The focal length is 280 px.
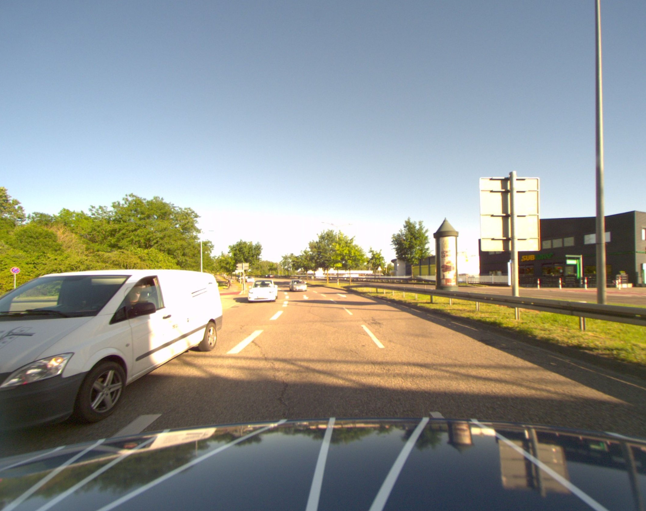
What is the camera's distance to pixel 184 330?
5.27 metres

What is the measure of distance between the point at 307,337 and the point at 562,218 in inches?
1490

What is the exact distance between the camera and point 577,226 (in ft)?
99.8

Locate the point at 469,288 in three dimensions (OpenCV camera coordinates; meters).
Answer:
(14.95, 3.40, 27.42)

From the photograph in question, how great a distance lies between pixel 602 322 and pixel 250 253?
47057 mm

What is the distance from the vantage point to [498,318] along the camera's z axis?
363 inches

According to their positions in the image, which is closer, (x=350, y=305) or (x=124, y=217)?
(x=350, y=305)

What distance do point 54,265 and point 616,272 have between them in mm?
58893

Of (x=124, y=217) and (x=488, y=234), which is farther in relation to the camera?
(x=124, y=217)

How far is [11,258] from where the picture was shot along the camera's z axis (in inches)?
1249

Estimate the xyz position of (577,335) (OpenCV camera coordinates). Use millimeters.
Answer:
(6036, 1881, 6170)

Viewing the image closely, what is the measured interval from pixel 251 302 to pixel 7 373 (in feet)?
56.5

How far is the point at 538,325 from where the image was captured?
24.4 feet

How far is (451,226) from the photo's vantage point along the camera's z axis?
19433 millimetres

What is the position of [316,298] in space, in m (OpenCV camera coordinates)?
(-0.47, 3.59, 22.43)

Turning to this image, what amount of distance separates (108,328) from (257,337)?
5.10 metres

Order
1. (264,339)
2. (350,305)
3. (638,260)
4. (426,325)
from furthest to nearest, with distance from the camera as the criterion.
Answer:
(638,260), (350,305), (426,325), (264,339)

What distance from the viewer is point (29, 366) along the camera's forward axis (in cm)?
280

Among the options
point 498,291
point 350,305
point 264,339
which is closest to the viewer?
point 264,339

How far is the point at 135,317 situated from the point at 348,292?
25.3 meters

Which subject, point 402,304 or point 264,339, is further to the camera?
point 402,304

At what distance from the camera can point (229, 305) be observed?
62.1 ft

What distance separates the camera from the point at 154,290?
15.5 feet
